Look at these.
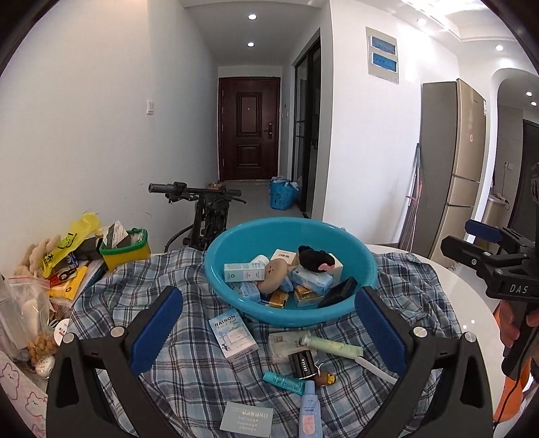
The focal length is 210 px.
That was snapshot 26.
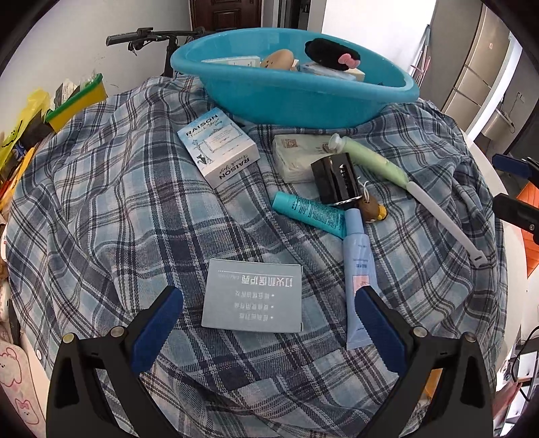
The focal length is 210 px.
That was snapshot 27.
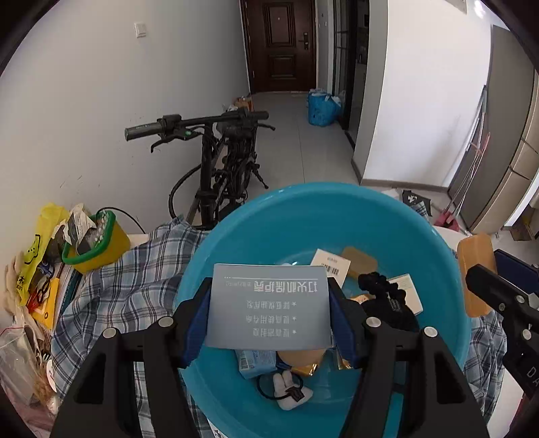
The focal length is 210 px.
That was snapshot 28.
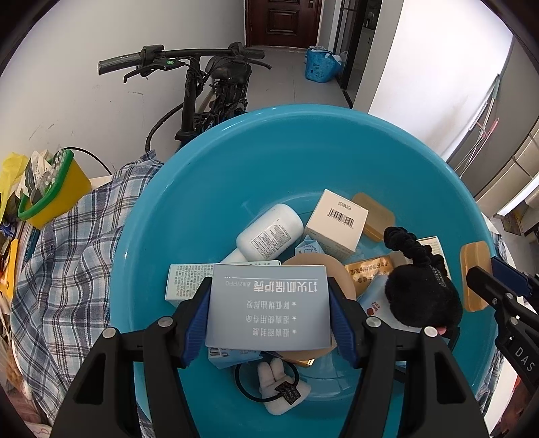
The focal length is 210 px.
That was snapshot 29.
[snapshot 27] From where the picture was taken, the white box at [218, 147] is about 18.1 centimetres away.
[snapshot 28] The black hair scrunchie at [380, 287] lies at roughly 18.3 centimetres from the camera.
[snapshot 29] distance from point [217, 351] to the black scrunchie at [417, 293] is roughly 14.5 centimetres
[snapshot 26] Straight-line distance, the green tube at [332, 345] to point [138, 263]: 45.8 centimetres.
